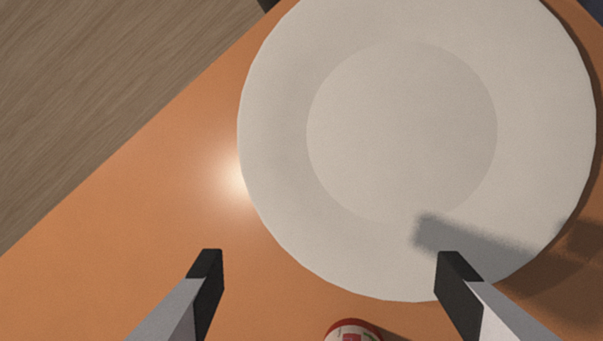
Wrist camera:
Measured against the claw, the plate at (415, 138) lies right.
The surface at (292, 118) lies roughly 7 inches from the fingertips.
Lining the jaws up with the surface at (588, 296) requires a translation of 8 inches to the right and 3 inches down.
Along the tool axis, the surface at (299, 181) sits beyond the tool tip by 6 inches.
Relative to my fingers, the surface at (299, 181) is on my left.
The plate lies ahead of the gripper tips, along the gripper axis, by 6 inches.
